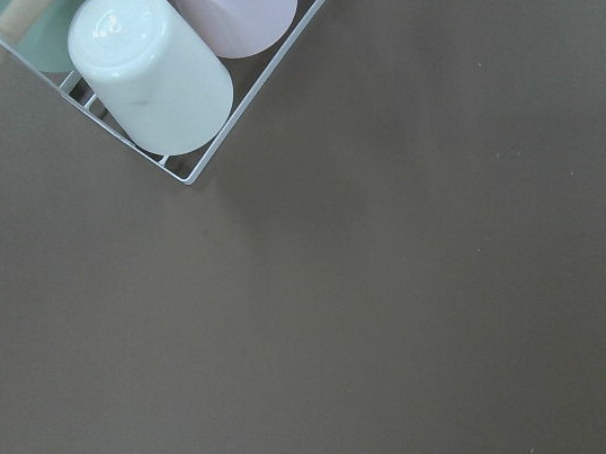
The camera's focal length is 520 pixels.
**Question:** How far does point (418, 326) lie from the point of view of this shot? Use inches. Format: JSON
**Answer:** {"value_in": 15}

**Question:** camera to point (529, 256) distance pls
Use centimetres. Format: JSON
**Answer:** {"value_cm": 39}

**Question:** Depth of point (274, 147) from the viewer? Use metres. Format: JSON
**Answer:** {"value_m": 0.41}

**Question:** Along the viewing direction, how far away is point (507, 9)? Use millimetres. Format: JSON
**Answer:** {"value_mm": 416}

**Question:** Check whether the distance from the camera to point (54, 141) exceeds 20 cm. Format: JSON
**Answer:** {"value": true}

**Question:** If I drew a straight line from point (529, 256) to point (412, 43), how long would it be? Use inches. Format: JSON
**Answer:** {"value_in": 7}

